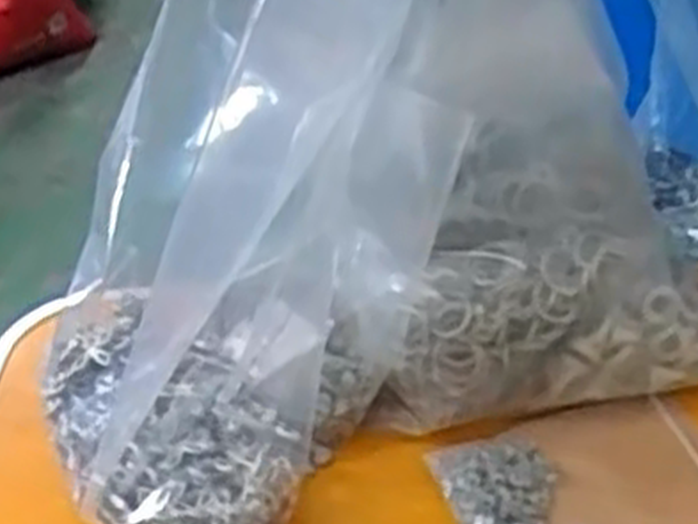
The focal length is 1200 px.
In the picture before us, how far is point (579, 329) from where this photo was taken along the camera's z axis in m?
0.525

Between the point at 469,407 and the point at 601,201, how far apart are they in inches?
4.30

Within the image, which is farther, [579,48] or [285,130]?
[579,48]

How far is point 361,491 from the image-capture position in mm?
529

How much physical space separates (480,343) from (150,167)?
16.4cm

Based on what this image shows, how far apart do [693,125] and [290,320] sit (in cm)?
39.6

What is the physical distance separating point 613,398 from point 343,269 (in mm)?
137

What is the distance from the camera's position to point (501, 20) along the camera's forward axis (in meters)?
0.588

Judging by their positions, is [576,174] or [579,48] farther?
[579,48]

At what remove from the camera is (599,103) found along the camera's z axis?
0.566 meters

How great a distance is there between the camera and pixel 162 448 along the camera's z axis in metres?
0.515

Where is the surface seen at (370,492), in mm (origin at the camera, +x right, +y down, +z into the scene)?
(9, 101, 528)

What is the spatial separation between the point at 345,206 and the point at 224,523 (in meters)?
0.149

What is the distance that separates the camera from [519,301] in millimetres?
518

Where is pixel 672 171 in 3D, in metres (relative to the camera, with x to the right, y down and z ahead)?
(0.240, -0.067, 0.886)

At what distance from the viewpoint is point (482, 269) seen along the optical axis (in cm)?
52.1

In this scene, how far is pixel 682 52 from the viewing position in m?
0.794

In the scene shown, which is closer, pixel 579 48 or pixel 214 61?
pixel 214 61

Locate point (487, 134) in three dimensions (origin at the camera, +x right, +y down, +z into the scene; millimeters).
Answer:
(63, -59, 547)

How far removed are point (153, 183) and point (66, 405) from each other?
11.5 centimetres

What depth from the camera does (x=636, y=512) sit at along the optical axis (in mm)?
504
